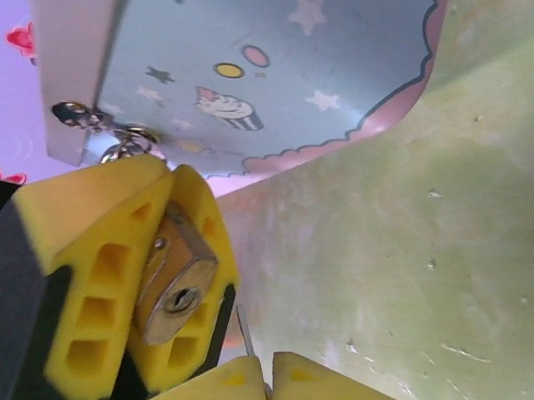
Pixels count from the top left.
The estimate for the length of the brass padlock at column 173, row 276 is 3 centimeters.
